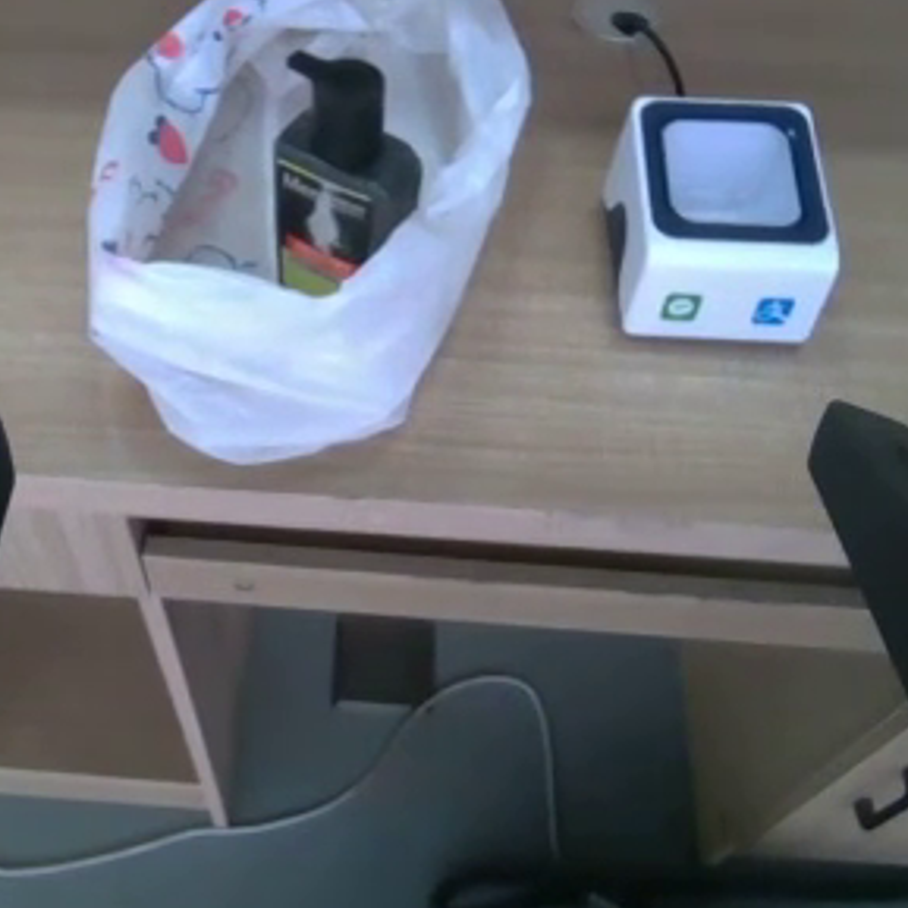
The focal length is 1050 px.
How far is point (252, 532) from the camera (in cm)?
57.9
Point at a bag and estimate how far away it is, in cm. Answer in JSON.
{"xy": [281, 372], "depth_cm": 44.5}
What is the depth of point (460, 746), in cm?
114.1
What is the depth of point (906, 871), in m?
1.018
